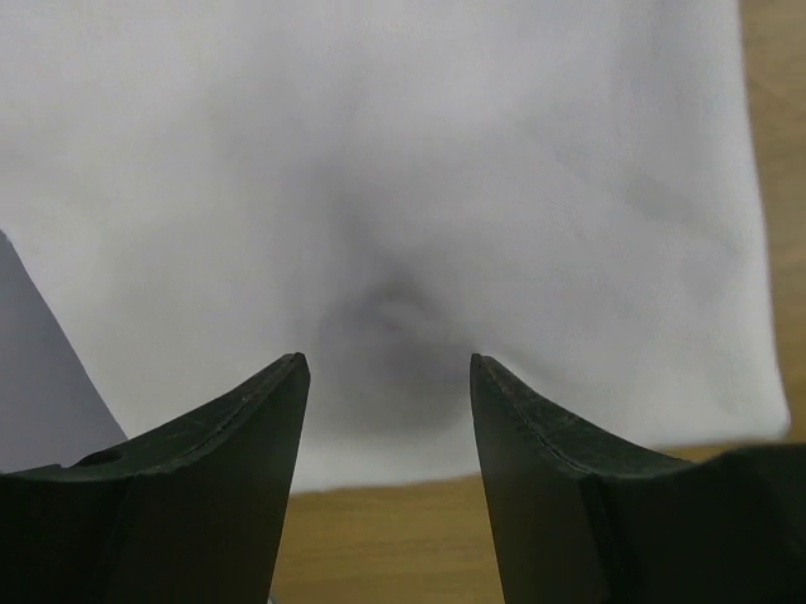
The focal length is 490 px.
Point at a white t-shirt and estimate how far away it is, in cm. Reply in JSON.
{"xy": [416, 175], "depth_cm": 15.6}
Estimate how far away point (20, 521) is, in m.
0.04
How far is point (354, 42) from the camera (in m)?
0.14
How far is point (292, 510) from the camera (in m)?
0.23
